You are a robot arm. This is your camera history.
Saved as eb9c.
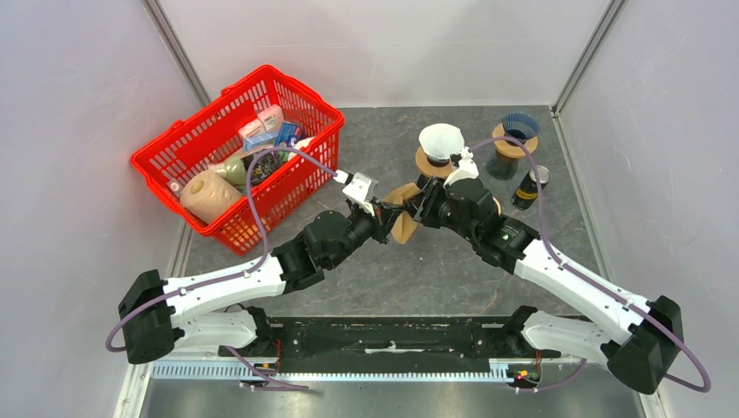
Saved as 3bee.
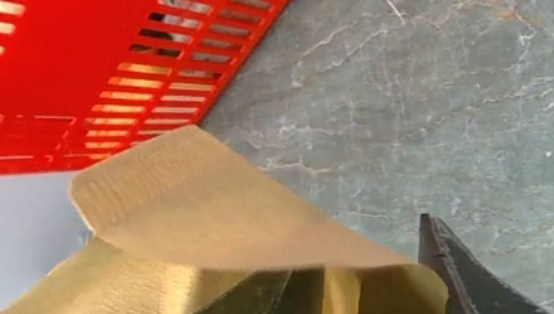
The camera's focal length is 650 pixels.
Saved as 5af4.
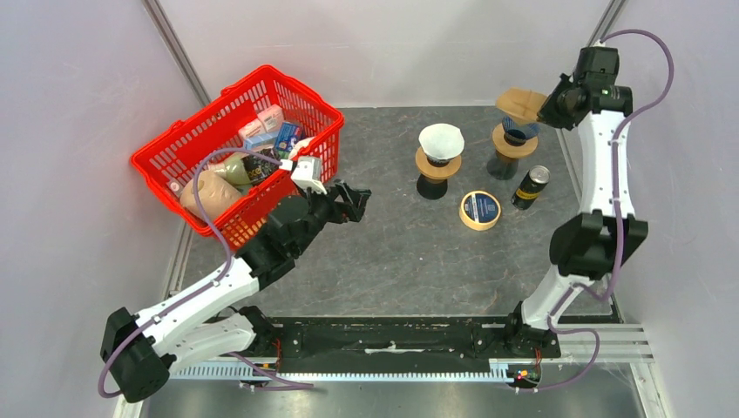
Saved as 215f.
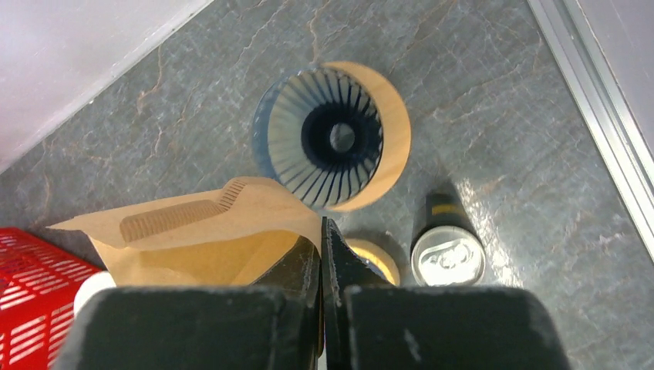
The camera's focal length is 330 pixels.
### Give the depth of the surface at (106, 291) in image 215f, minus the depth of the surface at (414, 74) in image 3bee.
-37.8 centimetres

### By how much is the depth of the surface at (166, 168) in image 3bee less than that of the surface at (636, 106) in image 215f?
15.5 centimetres

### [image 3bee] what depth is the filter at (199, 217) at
Approx. 14.9 centimetres

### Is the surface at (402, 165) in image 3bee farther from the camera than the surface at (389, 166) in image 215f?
Yes

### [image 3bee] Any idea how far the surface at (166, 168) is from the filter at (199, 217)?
Approx. 2.3 centimetres

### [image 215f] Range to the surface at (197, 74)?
Approx. 46.8 centimetres

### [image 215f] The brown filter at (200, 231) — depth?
Approx. 14.1 centimetres

